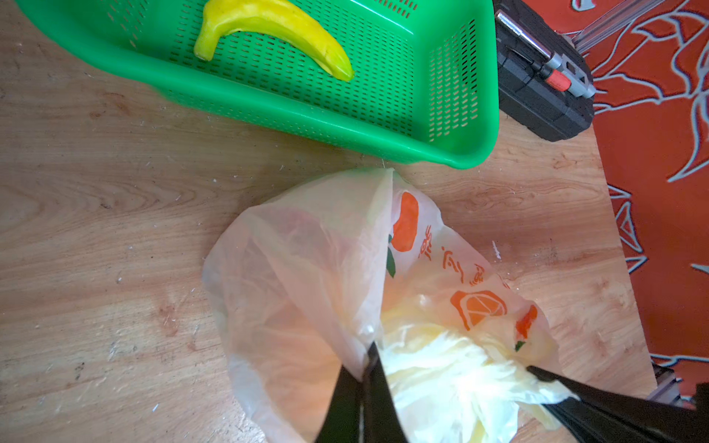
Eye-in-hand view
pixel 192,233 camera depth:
23 cm.
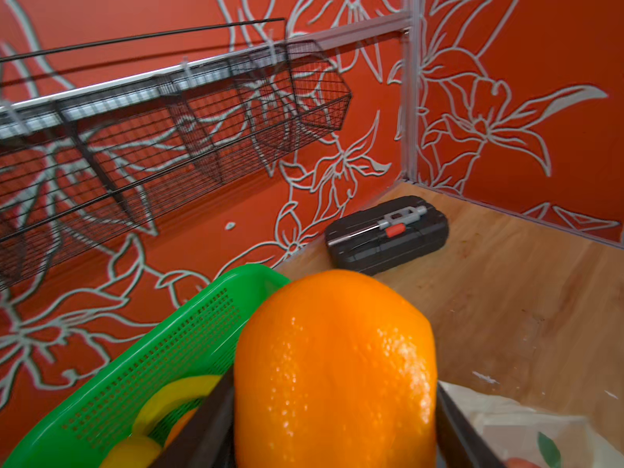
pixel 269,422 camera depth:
7 cm.
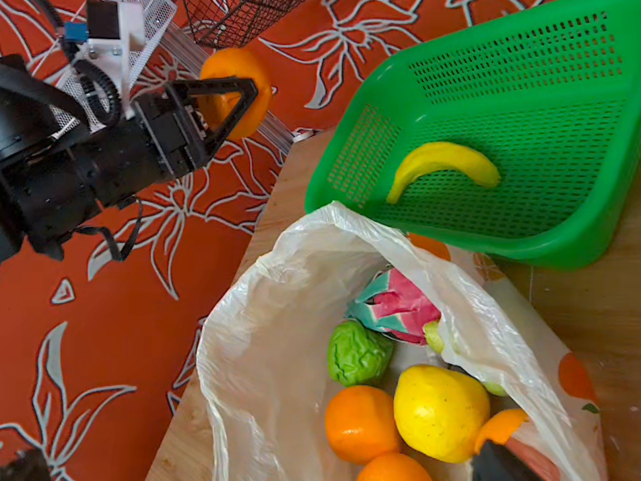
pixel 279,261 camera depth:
40 cm.
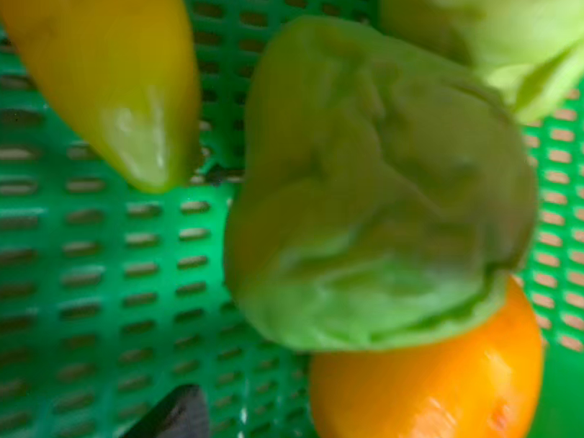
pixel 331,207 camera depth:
9 cm.
